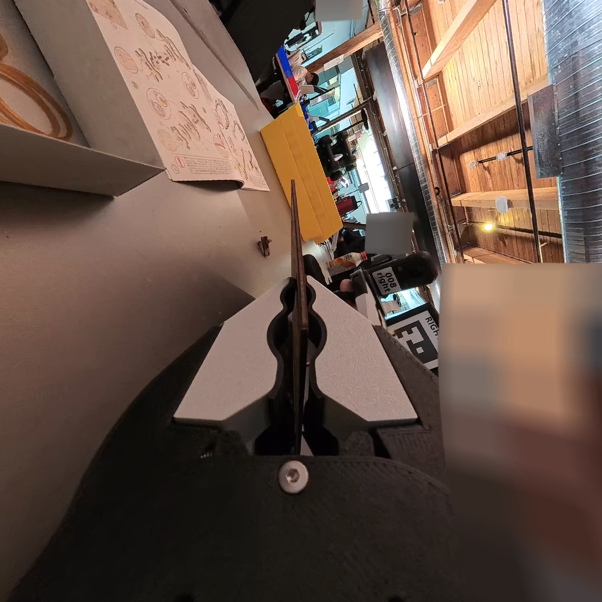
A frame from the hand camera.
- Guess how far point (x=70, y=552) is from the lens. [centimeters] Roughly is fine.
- approx. 4 cm
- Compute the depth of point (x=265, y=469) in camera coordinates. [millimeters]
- approx. 51 mm
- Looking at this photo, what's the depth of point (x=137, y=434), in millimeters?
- approx. 62 mm
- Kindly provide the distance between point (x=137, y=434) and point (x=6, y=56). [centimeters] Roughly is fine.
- approx. 16 cm
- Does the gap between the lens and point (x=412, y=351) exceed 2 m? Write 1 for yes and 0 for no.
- 0
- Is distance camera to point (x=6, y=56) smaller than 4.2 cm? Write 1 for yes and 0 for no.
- 0
